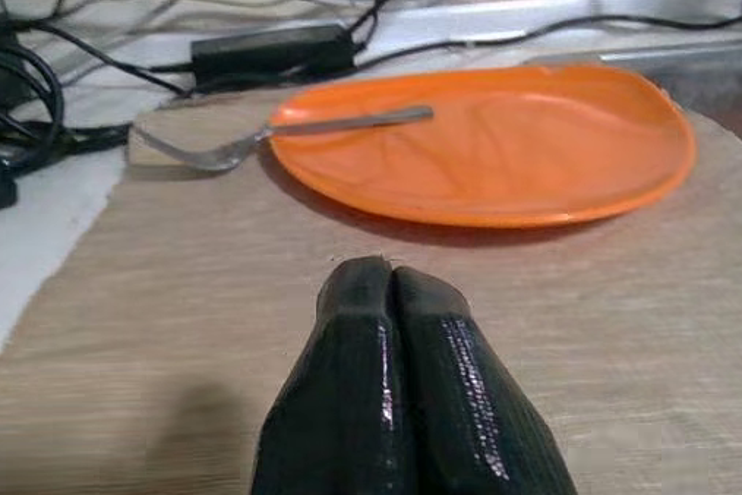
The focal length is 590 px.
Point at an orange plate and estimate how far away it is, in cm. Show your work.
Position in the image: (527, 145)
Edges: (276, 152), (694, 143)
Size in pixels = √((694 - 276)² + (152 - 143)²) = 418 px
Actual size ≈ 21.6 cm
Depth = focal length · actual size / size in pixels = 590 · 21.6 / 418 = 30.5 cm
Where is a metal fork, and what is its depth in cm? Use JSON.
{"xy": [224, 157], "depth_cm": 33.5}
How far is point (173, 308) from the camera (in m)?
0.226
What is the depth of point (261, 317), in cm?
21.7
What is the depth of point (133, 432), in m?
0.173
